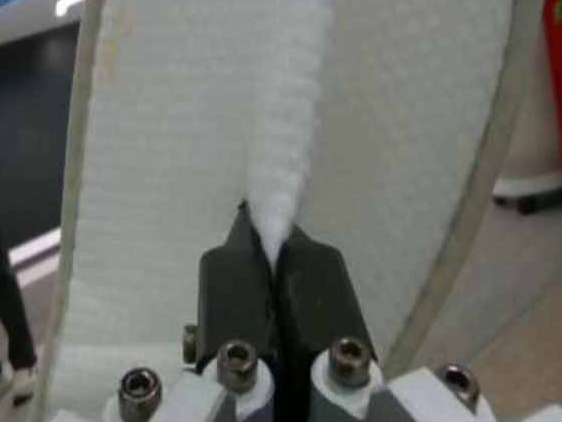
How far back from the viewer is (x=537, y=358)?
3.376 feet

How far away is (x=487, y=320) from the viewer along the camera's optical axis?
1.224 m

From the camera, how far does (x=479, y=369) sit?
105.4cm

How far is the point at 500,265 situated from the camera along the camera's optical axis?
1.461m

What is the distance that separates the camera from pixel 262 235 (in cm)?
13.2

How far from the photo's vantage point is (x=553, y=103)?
5.379ft

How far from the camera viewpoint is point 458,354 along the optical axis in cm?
113.4

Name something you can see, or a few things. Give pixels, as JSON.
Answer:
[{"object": "slipper", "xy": [188, 127]}]

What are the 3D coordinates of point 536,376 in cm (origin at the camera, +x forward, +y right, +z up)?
(98.0, 48.8, -24.2)

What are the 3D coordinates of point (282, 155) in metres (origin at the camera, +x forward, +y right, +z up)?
(0.133, 0.000, 0.011)

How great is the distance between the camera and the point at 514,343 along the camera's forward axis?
1.095 meters
